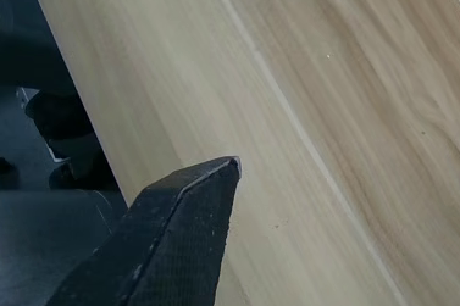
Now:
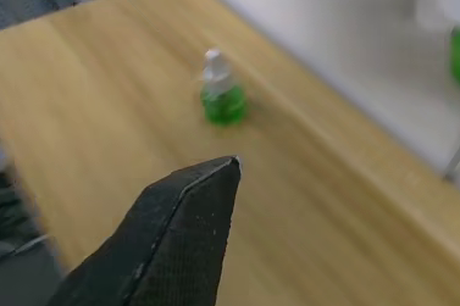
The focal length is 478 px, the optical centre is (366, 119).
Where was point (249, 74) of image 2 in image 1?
out of view
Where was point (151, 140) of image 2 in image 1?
out of view
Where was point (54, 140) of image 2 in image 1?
out of view
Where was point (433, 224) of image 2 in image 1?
out of view
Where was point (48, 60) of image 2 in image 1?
out of view
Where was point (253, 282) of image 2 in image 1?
out of view
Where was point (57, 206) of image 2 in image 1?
out of view
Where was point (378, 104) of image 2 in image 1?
out of view
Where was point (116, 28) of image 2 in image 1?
out of view
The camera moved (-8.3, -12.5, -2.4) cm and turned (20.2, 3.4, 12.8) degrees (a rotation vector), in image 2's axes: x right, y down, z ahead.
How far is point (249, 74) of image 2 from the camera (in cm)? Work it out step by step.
Match in image 1: out of view, so can't triangulate
Depth ≈ 54.3 cm
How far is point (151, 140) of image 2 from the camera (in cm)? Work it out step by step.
Match in image 1: out of view, so can't triangulate
Depth ≈ 46.6 cm
